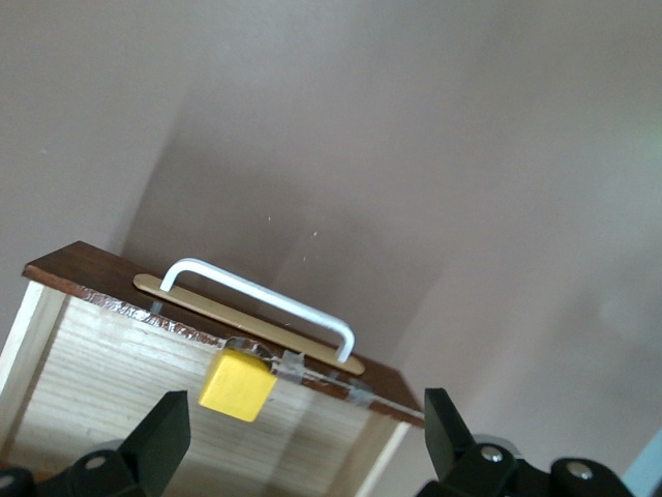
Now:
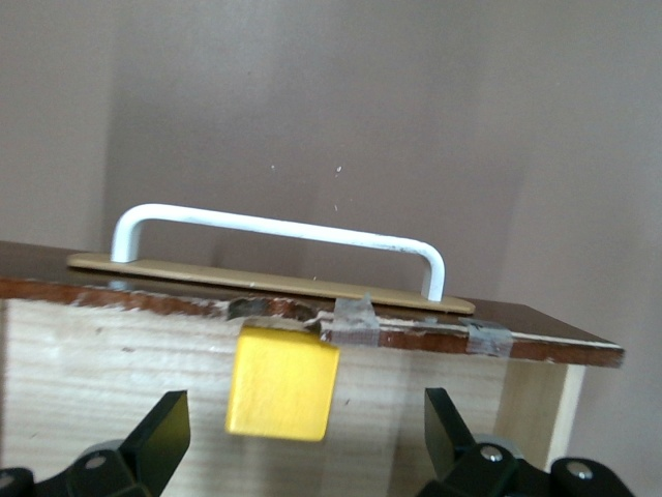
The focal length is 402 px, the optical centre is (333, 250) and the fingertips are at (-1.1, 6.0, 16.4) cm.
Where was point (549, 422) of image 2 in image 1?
[382, 446]
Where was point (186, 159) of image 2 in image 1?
[208, 195]
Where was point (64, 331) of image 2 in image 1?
[105, 311]
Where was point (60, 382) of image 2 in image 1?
[94, 340]
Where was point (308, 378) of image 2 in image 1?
[254, 387]
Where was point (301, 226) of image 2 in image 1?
[278, 296]
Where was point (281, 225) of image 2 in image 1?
[266, 292]
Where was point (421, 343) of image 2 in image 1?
[323, 389]
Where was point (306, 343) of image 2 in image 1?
[260, 367]
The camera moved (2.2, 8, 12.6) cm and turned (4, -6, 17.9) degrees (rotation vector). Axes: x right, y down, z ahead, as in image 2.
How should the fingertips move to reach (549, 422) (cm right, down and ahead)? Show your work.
In image 1: (382, 446)
Lens distortion: small
Corrected for the turn = (382, 446) rotated by (-4, 6, -17.9) degrees = (494, 454)
Parallax in x = 494 - 549 = -55 px
Pixels from centre = 494 - 333 = 161 px
Depth = (focal length × move right - pixels from centre × move ahead) / parallax = (402 × 2.2 - 161 × 12.6) / (-55) = (884.4 - 2028.6) / (-55) = -1144.2 / (-55) = 20.8 cm
Right of the camera ≈ 11.3 cm
Down from the camera ≈ 9.1 cm
Offset = (right, down, depth) - fingertips = (11.3, 9.1, 20.8) - (-1.1, 6.0, 16.4) = (12.4, 3.1, 4.4) cm
Would the fingertips close on that exact spot? no
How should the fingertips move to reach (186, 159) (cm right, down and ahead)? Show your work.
In image 1: (208, 195)
Lens distortion: small
Corrected for the turn = (208, 195) rotated by (-4, 6, -17.9) degrees = (247, 257)
Parallax in y = 257 - 159 = 98 px
Pixels from centre = 257 - 250 = 7 px
Depth = (focal length × move down - pixels from centre × move ahead) / parallax = (402 × 8 - 7 × 12.6) / 98 = (3216 - 88.2) / 98 = 3127.8 / 98 = 31.9 cm
Right of the camera = (x - centre x) × depth / focal length = (186 - 333) × 31.9 / 402 = -11.7 cm
Down from the camera = (y - centre y) × depth / focal length = (159 - 250) × 31.9 / 402 = -7.2 cm
Offset = (right, down, depth) - fingertips = (-11.7, -7.2, 31.9) - (-1.1, 6.0, 16.4) = (-10.6, -13.2, 15.5) cm
Would the fingertips close on that exact spot? no
